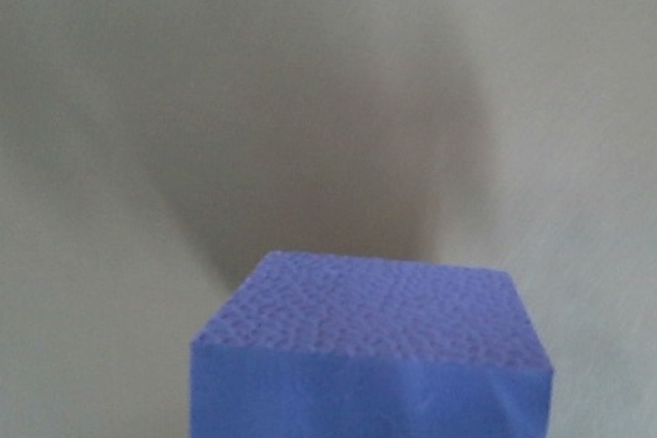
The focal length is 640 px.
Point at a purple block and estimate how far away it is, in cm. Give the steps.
Pixel: (370, 392)
Opposite edges: (192, 433), (545, 433)
Size in the image = 545 - 192 = 353 px
Actual size: about 5.8 cm
Depth = focal length * actual size / size in the image = 640 * 5.8 / 353 = 10.5 cm
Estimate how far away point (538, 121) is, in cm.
19.3
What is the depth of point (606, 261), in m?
0.207
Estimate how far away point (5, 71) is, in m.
0.186
